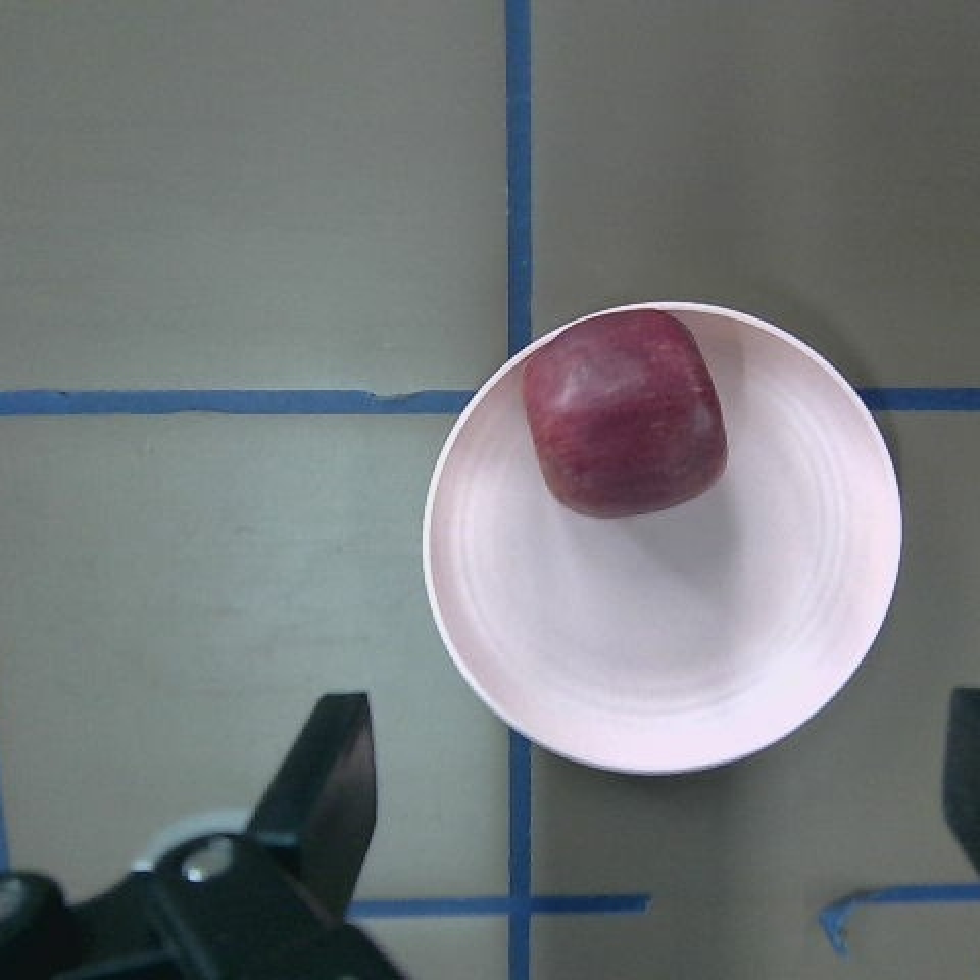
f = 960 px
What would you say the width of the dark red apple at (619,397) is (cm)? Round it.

7

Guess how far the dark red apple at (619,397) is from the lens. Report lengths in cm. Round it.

33

